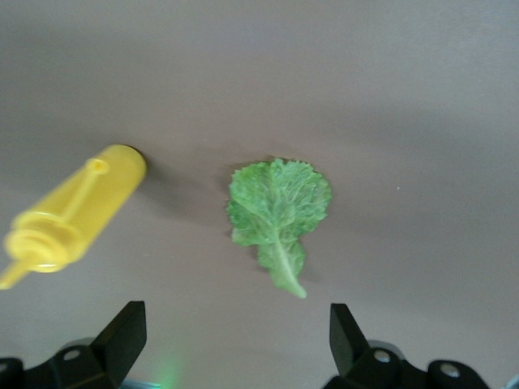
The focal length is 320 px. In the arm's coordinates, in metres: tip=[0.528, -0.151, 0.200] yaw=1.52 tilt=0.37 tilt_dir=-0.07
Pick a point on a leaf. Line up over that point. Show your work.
Leaf: pixel (280, 198)
Spot straight below the gripper: (250, 170)
Error right in the image ≈ 0.031 m
Error up in the image ≈ -0.027 m
Image right, in the arm's axes = (cos(yaw), sin(yaw)) = (cos(1.52), sin(1.52)) = (0.051, 0.999)
Image up, in the arm's axes = (-sin(yaw), cos(yaw)) = (-0.999, 0.051)
Move = error right × image right + error up × image up = 0.031 × (0.051, 0.999) + (-0.027) × (-0.999, 0.051) = (0.029, 0.030) m
New position = tip + move = (0.528, -0.151) + (0.029, 0.030) = (0.557, -0.121) m
Distance to move = √(0.029² + 0.030²) = 0.042 m
Lined up before moving (within 0.02 m)? 0.042 ≥ 0.02, so no
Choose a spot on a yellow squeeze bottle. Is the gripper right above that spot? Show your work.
Yellow squeeze bottle: pixel (51, 235)
Spot straight below the gripper: (250, 170)
Error right in the image ≈ -0.128 m
Error up in the image ≈ 0.011 m, after correcting for the viewing angle (in raw pixels, the point is below the landing spot)
Image right, in the arm's axes = (cos(yaw), sin(yaw)) = (cos(1.52), sin(1.52)) = (0.051, 0.999)
Image up, in the arm's axes = (-sin(yaw), cos(yaw)) = (-0.999, 0.051)
Move = error right × image right + error up × image up = -0.128 × (0.051, 0.999) + 0.011 × (-0.999, 0.051) = (-0.018, -0.127) m
New position = tip + move = (0.528, -0.151) + (-0.018, -0.127) = (0.510, -0.278) m
Distance to move = √((-0.018)² + (-0.127)²) = 0.128 m
Lined up (within 0.02 m)? 0.128 ≥ 0.02, so no
